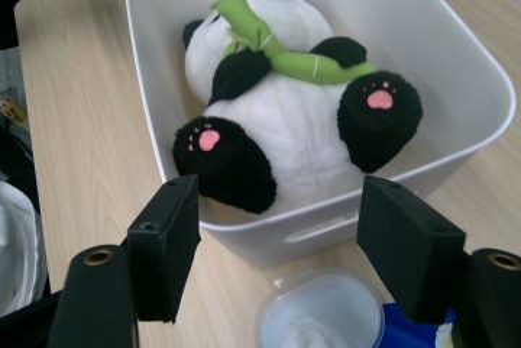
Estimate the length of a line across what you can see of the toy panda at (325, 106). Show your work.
Actual size ≈ 14.3 cm
Edge pixels: (207, 106), (420, 106)
Size in the image = 420 - 207 = 213 px
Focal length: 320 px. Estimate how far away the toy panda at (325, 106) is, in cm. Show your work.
Distance from the camera = focal length · actual size / size in the image = 320 · 14.3 / 213 = 21.5 cm
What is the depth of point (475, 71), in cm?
18.8
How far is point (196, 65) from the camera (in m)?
0.268
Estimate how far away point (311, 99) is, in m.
0.213
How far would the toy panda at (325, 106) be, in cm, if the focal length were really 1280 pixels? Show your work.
Distance from the camera = focal length · actual size / size in the image = 1280 · 14.3 / 213 = 85.9 cm
